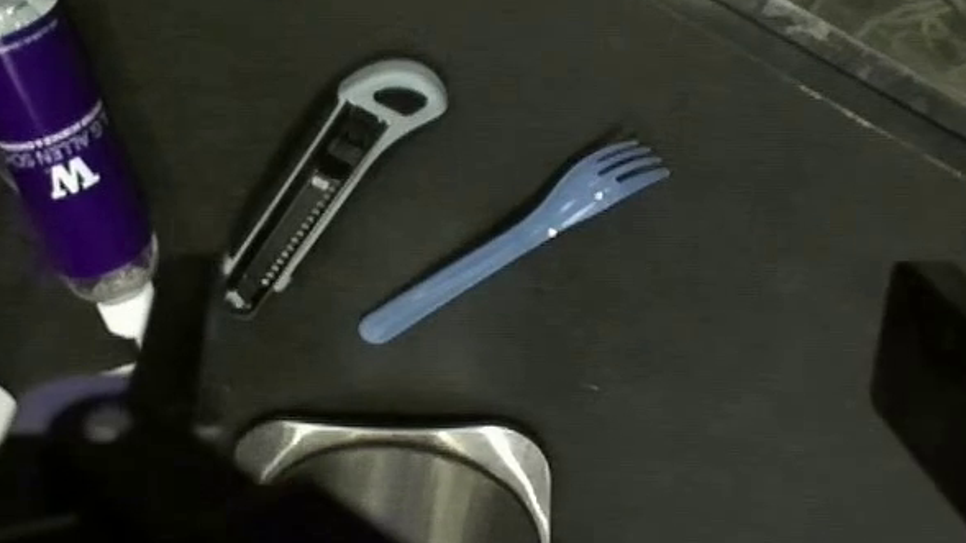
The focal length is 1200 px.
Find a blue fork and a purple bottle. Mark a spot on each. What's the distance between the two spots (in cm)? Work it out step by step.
Blue fork: at (619, 171), depth ≈ 58.1 cm
Purple bottle: at (28, 81), depth ≈ 51.9 cm
Offset in the image plane ≈ 27.2 cm
Depth offset = 58.1 - 51.9 = 6.2 cm
Straight-line distance = √(offset in the image plane² + depth offset²) = √(27.2² + 6.2²) = 27.9 cm
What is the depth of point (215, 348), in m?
0.67
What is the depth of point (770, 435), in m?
0.67
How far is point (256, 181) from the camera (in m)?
0.61
